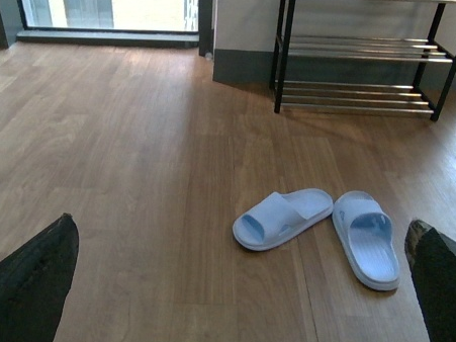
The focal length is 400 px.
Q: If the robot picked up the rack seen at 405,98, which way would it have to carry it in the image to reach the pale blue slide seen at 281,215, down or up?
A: down
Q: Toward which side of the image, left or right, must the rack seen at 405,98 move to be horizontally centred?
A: left
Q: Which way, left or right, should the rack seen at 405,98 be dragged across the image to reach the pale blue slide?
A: left
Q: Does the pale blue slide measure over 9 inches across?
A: No
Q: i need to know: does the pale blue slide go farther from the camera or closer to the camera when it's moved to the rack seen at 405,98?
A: farther
